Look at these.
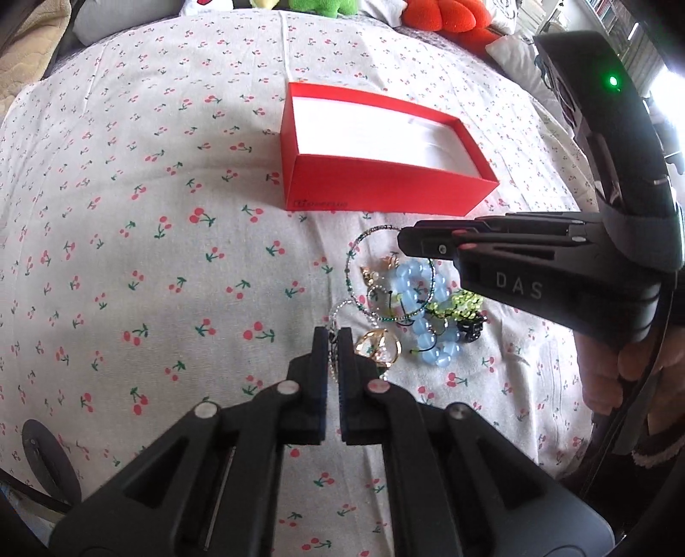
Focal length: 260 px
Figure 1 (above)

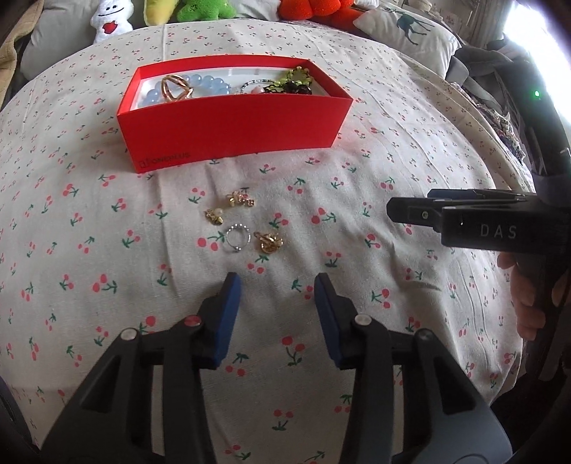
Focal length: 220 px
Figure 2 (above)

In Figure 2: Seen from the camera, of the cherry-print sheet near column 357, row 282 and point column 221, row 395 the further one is the cherry-print sheet near column 357, row 282.
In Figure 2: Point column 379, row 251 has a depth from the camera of 14 cm.
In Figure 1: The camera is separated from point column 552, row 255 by 7 cm.
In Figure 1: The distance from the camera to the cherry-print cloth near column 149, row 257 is 14 cm.
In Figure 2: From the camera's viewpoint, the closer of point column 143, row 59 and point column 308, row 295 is point column 308, row 295.
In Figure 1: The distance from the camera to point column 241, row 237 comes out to 16 cm.
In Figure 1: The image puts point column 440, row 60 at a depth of 36 cm.
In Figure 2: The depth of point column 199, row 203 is 14 cm.
